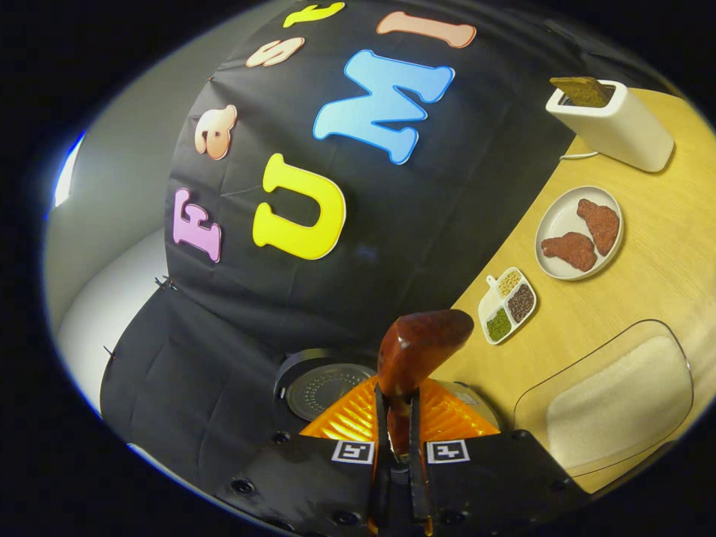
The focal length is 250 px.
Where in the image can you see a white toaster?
[617,127]

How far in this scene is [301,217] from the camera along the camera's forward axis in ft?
2.376

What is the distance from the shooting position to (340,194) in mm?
651

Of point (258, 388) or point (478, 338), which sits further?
point (258, 388)

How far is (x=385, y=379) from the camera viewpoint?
0.094 metres

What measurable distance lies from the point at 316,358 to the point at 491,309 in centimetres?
41.4

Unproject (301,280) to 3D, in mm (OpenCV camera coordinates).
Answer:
(-202, 48, 837)

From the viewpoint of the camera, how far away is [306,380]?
1.216 ft

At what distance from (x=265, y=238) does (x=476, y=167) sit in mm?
695

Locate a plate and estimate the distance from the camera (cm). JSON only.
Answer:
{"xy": [555, 222], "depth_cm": 36.7}

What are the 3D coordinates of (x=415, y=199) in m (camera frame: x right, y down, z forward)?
(0.150, -0.215, 0.617)

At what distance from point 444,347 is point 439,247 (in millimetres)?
639

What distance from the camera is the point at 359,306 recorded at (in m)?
0.841

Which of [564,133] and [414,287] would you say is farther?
[414,287]

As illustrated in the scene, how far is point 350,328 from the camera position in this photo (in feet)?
2.961

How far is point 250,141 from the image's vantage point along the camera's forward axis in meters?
0.627

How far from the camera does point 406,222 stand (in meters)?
0.657

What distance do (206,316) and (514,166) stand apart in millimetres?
1494

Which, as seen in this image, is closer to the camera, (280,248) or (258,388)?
(280,248)
